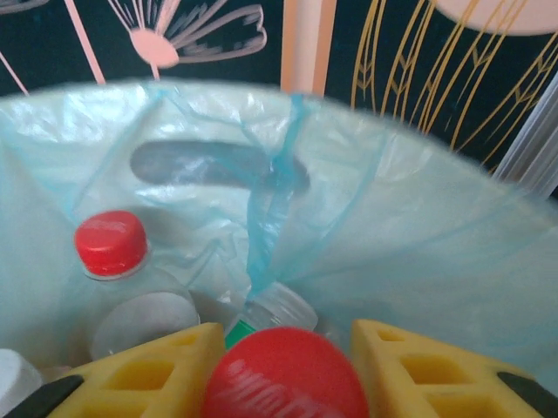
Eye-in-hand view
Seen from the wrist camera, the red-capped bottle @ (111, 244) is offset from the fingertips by 75 millimeters left.
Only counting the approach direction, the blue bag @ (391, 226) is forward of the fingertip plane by 53 millimeters.
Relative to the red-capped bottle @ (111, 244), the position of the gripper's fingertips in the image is lower.
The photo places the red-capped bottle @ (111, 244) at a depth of 150 millimeters.
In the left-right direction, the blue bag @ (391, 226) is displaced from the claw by 43 millimeters right.
